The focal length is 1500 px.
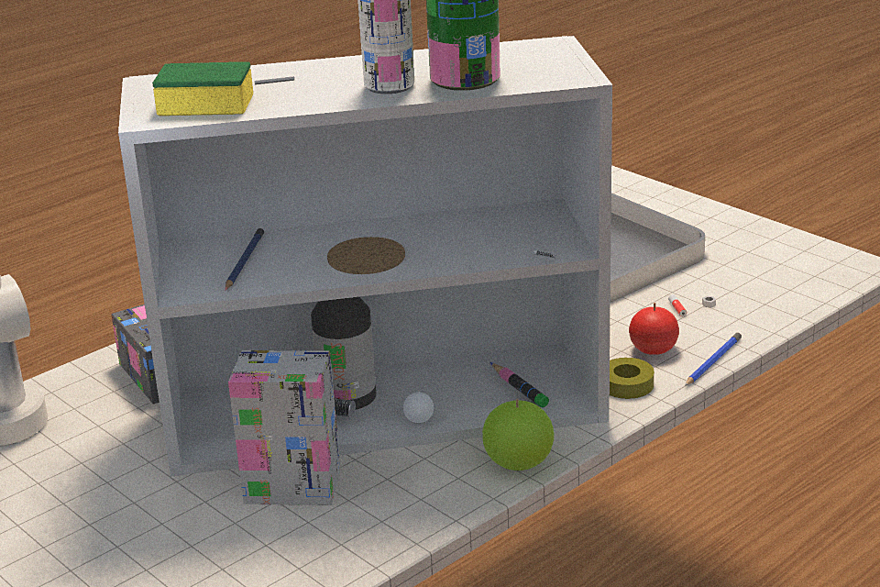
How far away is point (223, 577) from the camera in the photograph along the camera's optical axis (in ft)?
4.927

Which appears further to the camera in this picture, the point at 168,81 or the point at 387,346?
the point at 387,346

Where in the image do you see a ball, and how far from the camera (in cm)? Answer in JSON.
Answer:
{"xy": [418, 407], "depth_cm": 169.5}

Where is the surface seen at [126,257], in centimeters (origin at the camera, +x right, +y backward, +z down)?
(-78.6, -376.5, -9.1)

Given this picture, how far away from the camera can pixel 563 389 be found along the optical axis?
5.801 ft

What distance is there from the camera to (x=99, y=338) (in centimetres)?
339.1

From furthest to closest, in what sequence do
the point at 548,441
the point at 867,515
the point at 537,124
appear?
the point at 867,515
the point at 537,124
the point at 548,441

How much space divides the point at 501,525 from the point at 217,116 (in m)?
0.520

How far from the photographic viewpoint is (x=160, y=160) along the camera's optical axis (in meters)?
1.672

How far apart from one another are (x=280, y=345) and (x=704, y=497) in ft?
3.957

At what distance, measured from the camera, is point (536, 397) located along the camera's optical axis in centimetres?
173.2

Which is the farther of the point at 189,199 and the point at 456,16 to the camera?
the point at 189,199

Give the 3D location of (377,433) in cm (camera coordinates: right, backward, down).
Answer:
(-7.1, -170.1, 15.9)

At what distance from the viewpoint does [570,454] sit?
1.669m

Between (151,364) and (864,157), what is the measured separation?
2.828 metres

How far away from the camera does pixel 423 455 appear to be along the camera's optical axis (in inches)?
66.16

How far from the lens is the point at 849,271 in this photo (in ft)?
6.665

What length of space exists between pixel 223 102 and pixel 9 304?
1.258 feet
